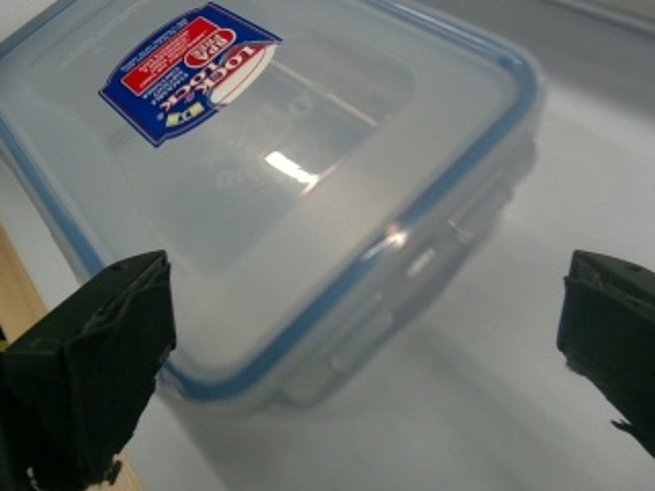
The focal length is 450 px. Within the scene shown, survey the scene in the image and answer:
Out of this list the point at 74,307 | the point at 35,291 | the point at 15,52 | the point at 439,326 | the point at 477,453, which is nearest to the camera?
the point at 74,307

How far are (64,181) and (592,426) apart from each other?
0.183 metres

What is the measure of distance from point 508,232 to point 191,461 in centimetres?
14.2

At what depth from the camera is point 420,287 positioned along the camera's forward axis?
6.43 inches

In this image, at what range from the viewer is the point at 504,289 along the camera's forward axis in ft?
0.513

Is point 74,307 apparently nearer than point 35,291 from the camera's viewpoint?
Yes

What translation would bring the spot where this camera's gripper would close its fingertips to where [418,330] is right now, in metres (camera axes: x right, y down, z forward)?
(0.024, 0.024, 0.045)

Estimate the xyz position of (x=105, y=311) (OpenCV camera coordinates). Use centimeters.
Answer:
(-3.4, 1.0, 6.8)

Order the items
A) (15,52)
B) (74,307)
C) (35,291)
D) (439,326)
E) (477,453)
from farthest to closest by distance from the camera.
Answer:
(35,291) → (15,52) → (439,326) → (477,453) → (74,307)

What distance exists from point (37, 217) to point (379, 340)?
19.1cm

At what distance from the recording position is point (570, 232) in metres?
0.160

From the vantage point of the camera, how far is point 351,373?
6.13 inches

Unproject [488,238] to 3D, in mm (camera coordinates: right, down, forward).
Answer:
(60, -3, 166)

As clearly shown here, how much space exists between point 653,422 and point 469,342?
0.081m

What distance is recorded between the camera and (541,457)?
0.430 ft

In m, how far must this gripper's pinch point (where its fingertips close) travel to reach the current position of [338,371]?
0.059

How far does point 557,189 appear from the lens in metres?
0.168

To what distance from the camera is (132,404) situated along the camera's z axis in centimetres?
7.3

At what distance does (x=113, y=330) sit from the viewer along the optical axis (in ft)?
0.222

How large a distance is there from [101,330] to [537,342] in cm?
13.1

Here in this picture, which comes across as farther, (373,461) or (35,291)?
(35,291)

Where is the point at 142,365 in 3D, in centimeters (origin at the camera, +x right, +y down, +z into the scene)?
(-3.2, 2.1, 7.7)

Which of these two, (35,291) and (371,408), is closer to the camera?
(371,408)

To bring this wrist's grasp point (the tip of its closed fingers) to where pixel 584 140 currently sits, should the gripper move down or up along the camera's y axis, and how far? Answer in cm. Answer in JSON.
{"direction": "up", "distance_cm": 4.8}

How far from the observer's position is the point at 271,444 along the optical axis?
0.152 m

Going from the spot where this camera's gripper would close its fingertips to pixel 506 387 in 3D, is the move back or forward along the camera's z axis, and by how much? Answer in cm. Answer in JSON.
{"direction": "forward", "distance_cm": 2.9}

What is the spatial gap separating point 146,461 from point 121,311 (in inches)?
4.62
